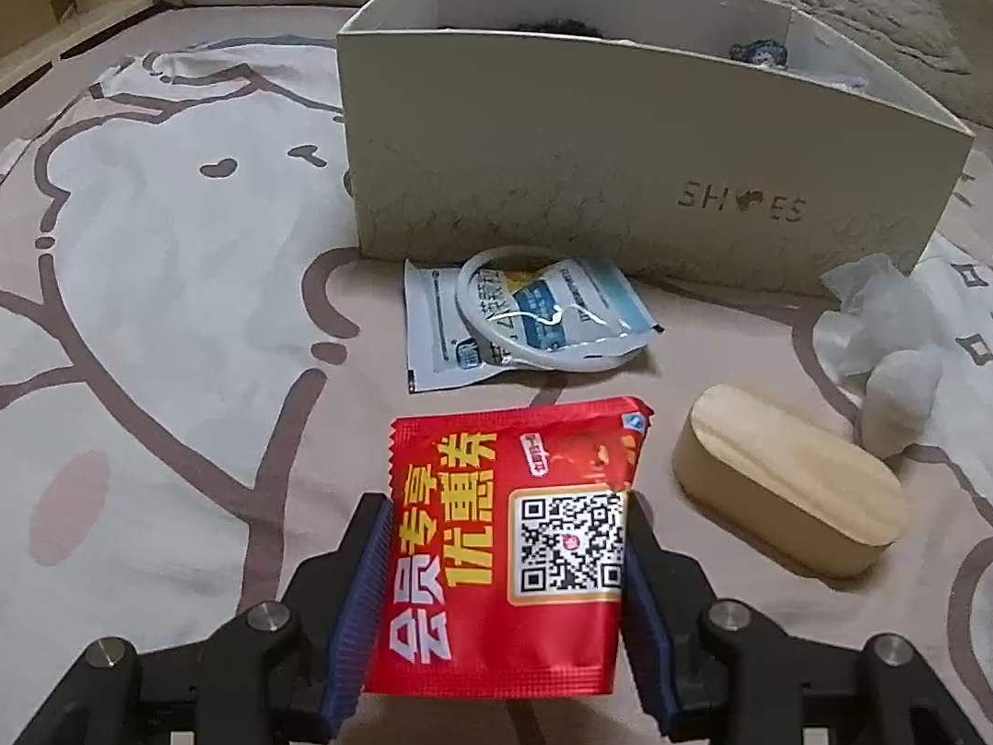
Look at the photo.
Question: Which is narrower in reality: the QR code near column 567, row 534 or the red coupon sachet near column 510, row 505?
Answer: QR code

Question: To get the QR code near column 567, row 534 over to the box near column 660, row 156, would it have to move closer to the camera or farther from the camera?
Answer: farther

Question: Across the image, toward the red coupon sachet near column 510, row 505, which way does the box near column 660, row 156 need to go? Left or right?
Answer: left

